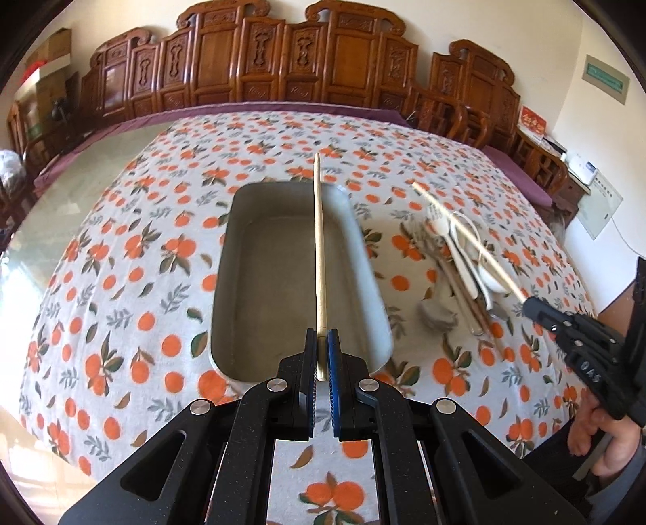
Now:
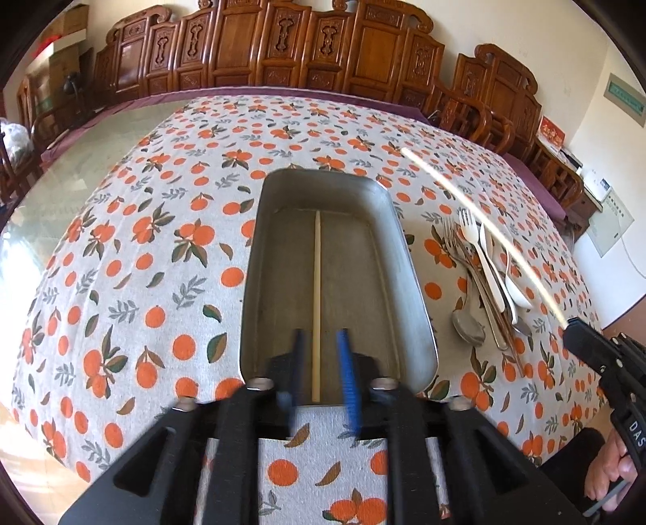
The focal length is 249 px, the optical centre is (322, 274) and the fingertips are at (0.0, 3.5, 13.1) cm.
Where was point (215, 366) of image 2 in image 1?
[198, 360]
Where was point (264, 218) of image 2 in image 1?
[237, 229]
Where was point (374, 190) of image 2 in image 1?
[337, 195]
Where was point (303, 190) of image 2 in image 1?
[273, 201]
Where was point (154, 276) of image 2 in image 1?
[144, 287]
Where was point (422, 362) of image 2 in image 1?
[381, 349]
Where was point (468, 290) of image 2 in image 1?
[437, 280]
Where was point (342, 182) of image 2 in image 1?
[308, 190]
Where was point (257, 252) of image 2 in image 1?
[231, 260]
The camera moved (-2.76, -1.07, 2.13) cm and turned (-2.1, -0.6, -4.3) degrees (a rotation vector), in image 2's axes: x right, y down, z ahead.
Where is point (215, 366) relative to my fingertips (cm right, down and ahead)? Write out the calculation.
Same point in image 1: (198, 360)
Lens distortion: noticeable, but triangulation still works here
Corrected for the turn = (198, 360) rotated by (2.1, 0.6, 4.3) degrees = (197, 340)
Parallax in y = 340 - 366 = -26 px
Pixels from centre = 340 - 274 = 66 px
Depth = (focal length · move down - pixels from centre · move ahead) / parallax = (249 · (-1.07) - 66 · 2.13) / (-26) = (-266.43 - 140.58) / (-26) = -407.01 / (-26) = 15.7 cm
Right of the camera ≈ -7.6 cm
Down from the camera ≈ 6.5 cm
From the fingertips = (right, down, depth) - fingertips = (-7.6, 6.5, 15.7) - (0.0, 3.5, 13.1) = (-7.6, 3.0, 2.6) cm
Between the fingers? no
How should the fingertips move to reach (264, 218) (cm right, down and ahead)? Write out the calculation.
Same point in image 1: (237, 229)
Lens distortion: too large to triangulate
Depth by eye ≈ 22.5 cm
Right of the camera ≈ -5.5 cm
Down from the camera ≈ -5.3 cm
From the fingertips = (right, down, depth) - fingertips = (-5.5, -5.3, 22.5) - (0.0, 3.5, 13.1) = (-5.5, -8.8, 9.4) cm
Between the fingers? no
